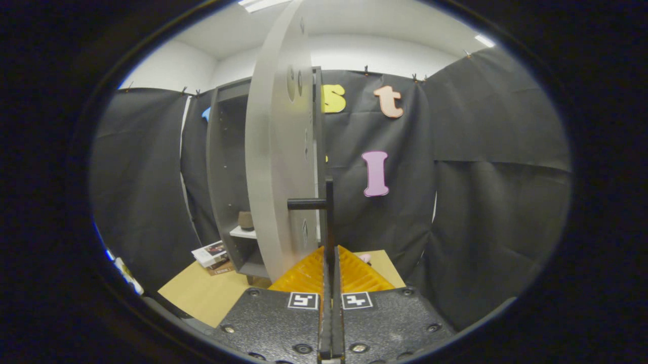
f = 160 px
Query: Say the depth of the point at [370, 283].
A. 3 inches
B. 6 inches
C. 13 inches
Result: A
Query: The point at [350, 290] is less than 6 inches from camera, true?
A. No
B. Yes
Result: B
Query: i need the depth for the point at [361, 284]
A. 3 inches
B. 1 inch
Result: A
